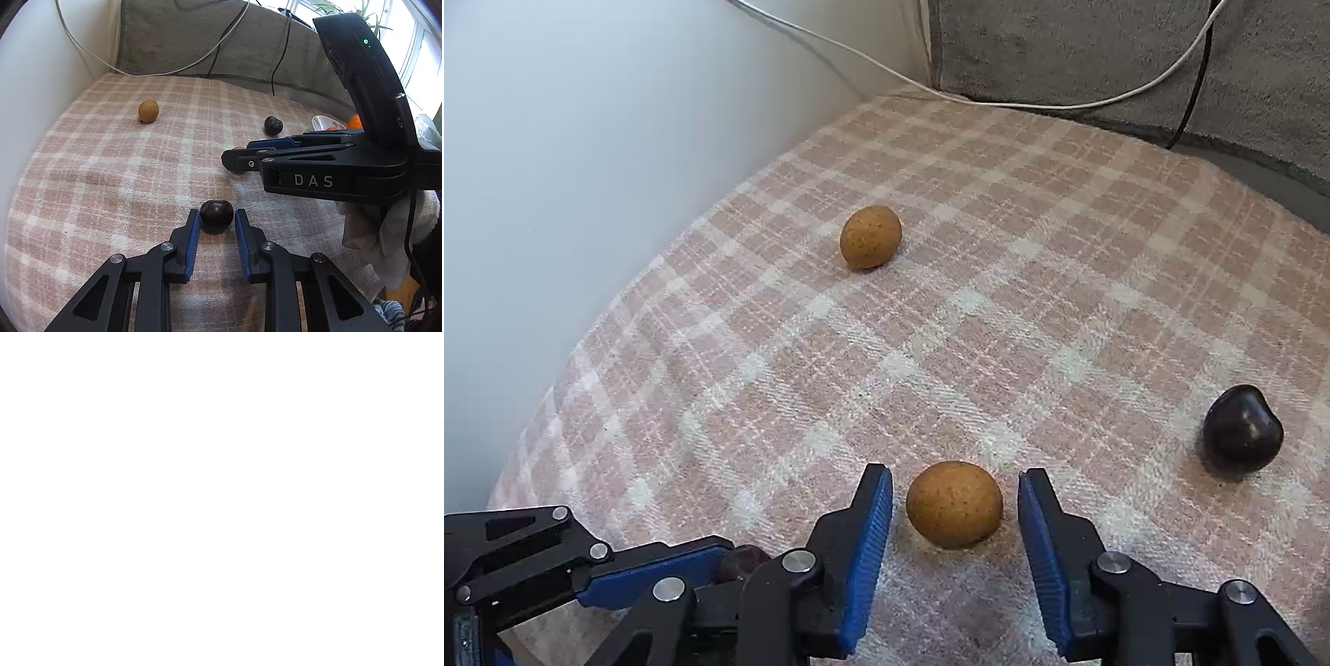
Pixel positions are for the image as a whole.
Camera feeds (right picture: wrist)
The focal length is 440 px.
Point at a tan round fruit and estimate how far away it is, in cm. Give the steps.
Location: (955, 504)
Opposite edges: (905, 505), (1003, 505)
Size in pixels = 1003 - 905 = 98 px
Real size ≈ 2.8 cm
Depth = focal length * real size / size in pixels = 440 * 2.8 / 98 = 12.6 cm
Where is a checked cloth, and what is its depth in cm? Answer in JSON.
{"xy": [1054, 289], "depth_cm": 17.3}
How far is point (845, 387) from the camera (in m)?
0.162
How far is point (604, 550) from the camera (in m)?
0.099
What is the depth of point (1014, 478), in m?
0.135
